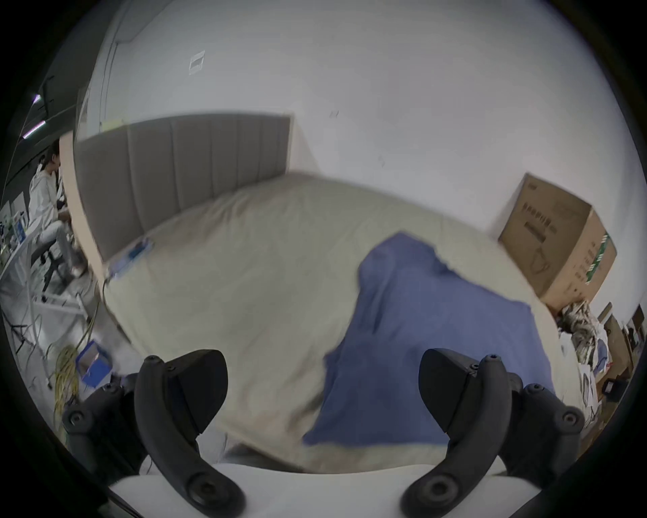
(1) Camera distance of the shirt located at (438, 335)?
Solution: Around 31.9cm.
(2) What's the depth of the point at (345, 295) in this frame?
Solution: Around 37.7cm.
(3) Is the grey headboard located at (182, 169) nearer the camera than the point at (456, 306) is?
Solution: No.
(4) is the point at (345, 408) closer than 11cm to the camera
Solution: No.
(5) Estimate the real-world distance between the grey headboard located at (182, 169) and the shirt located at (438, 335).
Solution: Around 86.3cm.
(6) From the camera, how far is the point at (319, 303)?
Solution: Around 35.3cm.
